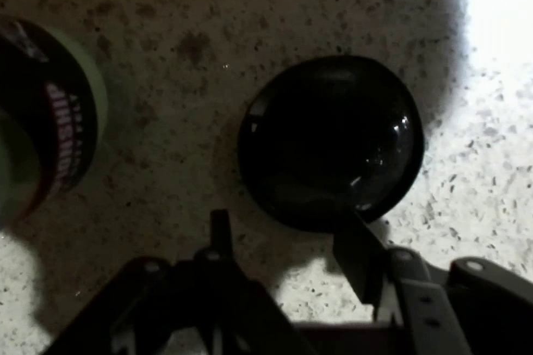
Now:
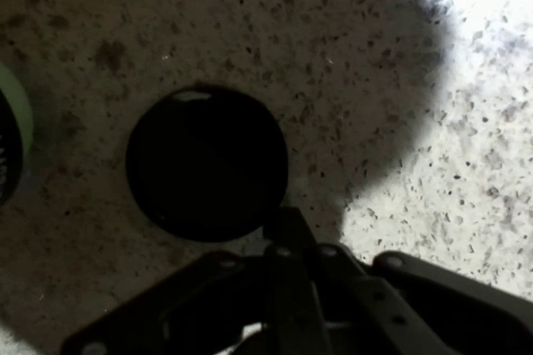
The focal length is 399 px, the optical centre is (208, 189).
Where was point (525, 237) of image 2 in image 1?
out of view
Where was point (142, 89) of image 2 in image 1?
[221, 83]
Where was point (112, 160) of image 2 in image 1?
[181, 153]
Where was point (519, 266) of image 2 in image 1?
out of view
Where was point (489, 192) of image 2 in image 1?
out of view
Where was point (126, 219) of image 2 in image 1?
[187, 216]
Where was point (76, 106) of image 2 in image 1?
[152, 96]
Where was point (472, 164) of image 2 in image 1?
out of view
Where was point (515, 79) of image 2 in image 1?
out of view
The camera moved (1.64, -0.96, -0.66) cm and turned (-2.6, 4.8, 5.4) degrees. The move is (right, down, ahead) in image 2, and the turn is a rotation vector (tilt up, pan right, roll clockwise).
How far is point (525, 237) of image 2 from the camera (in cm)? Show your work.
Match in image 1: out of view, so can't triangulate
Depth ~ 18.9 cm
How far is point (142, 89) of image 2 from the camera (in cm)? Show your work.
Match in image 1: (221, 83)
Lens distortion: small
With the camera's turn undone = (221, 83) rotated by (2.6, -4.8, -5.4) degrees = (176, 64)
Disparity in x = 176 - 142 = 34 px
Pixels from centre = 176 - 208 = -32 px
Depth = (focal length * move right - pixels from centre * move ahead) / disparity = (399 * 1.64 - (-32) * (-0.66)) / 34 = (654.36 - 21.12) / 34 = 633.24 / 34 = 18.6 cm
